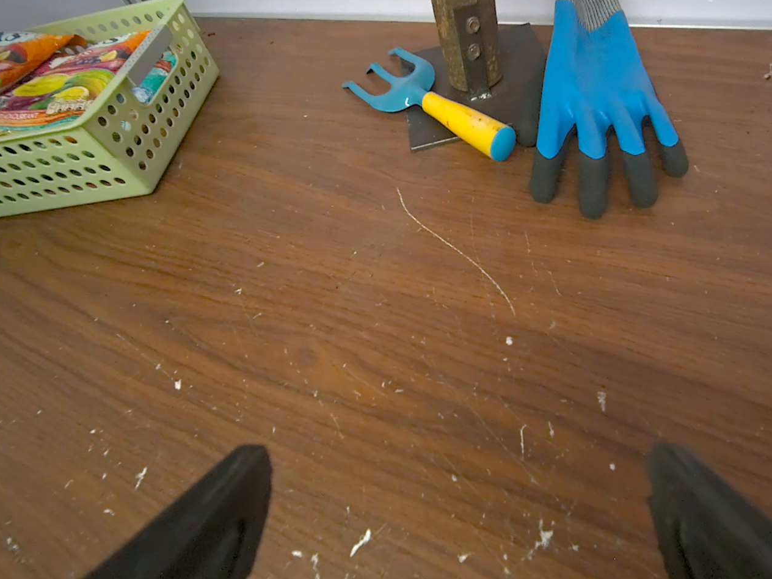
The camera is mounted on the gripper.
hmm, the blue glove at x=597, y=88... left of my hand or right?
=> It's right for the blue glove at x=597, y=88.
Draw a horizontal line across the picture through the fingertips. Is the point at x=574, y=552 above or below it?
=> The point at x=574, y=552 appears below the fingertips in the picture.
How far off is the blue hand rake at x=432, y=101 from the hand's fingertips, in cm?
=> Close to 31.5 cm.
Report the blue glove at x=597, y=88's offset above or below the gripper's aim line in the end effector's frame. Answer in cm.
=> It's 4.0 cm up.
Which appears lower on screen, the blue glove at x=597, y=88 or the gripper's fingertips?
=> In the image, the gripper's fingertips appear lower than the blue glove at x=597, y=88.
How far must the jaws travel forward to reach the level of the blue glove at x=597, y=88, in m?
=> It's 0.279 m.
